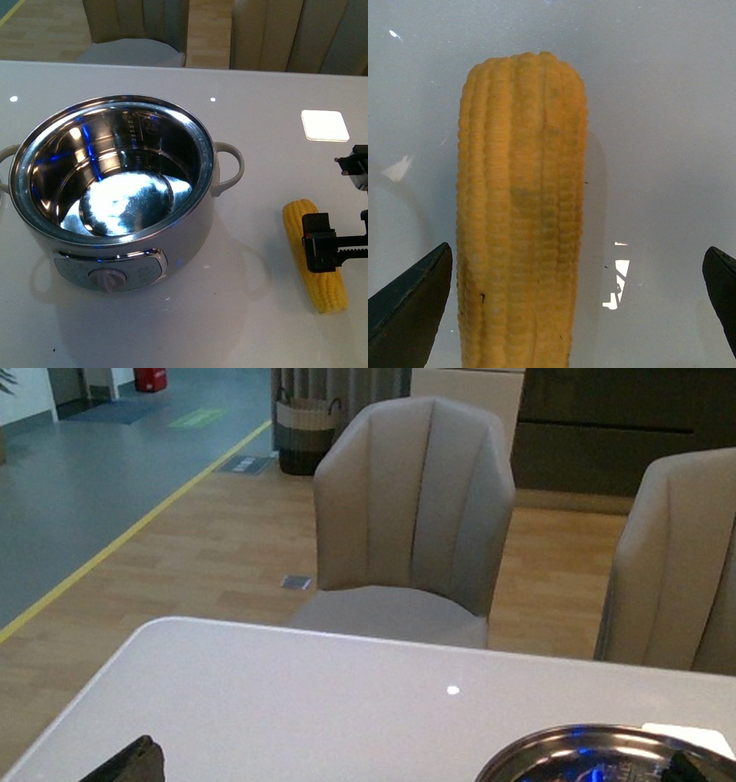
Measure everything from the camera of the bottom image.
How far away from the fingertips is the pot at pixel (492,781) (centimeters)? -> About 32.3 centimeters
